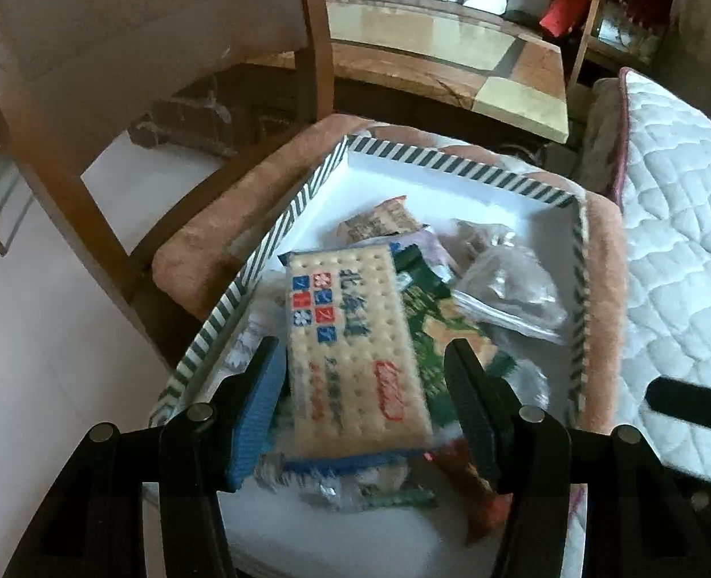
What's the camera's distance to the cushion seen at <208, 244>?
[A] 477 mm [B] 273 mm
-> B
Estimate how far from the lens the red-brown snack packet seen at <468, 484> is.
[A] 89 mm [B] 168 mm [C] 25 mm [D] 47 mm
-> B
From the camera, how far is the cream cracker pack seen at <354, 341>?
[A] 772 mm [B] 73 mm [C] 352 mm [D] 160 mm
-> D
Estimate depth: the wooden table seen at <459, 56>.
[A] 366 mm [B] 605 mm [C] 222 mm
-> B
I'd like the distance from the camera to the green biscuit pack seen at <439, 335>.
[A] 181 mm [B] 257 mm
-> A
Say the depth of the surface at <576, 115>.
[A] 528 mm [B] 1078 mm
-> B
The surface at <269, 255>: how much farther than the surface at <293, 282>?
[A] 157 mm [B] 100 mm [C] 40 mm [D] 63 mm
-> D
